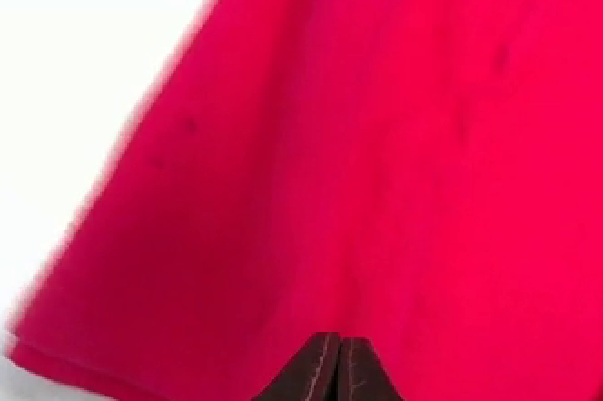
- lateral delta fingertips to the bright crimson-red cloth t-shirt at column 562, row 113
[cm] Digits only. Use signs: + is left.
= -6.5
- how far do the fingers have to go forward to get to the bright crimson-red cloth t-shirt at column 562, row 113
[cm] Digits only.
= 9.3
